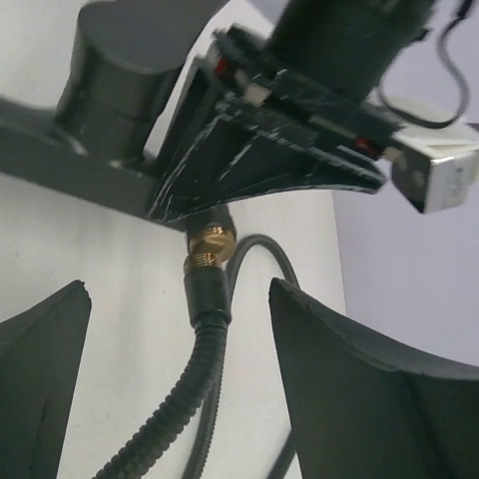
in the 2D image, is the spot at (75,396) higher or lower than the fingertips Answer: lower
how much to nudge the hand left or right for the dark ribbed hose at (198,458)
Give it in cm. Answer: 1.5 cm to the right
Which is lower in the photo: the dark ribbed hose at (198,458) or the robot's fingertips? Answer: the dark ribbed hose at (198,458)
